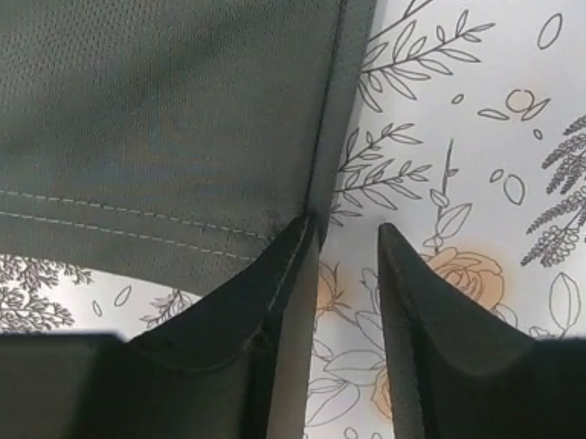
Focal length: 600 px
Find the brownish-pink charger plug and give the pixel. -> no brownish-pink charger plug in view
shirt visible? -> yes
